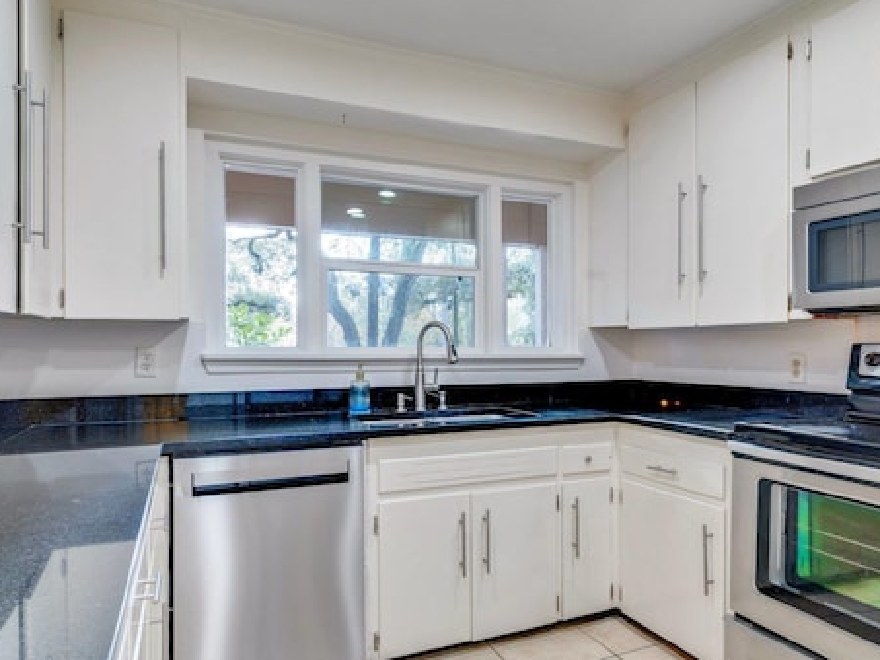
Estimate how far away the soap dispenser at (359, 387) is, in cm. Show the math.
Edge pixels: (358, 364), (358, 416)
True size ~ 22.0 cm
Size in pixels = 416 - 364 = 52 px
Focal length ~ 600 px
Depth = focal length * true size / size in pixels = 600 * 22.0 / 52 = 253.8 cm
